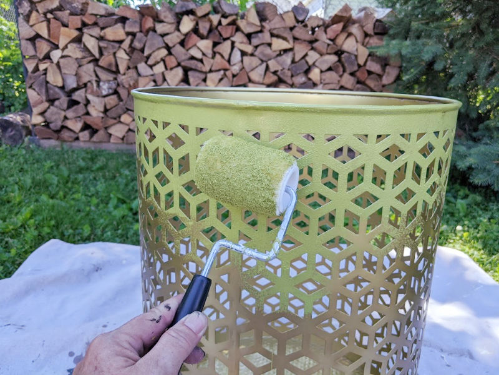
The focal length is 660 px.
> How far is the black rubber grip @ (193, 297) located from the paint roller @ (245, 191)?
9.9 cm
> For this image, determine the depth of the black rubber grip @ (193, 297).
54.5 cm
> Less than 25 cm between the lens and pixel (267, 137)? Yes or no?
No
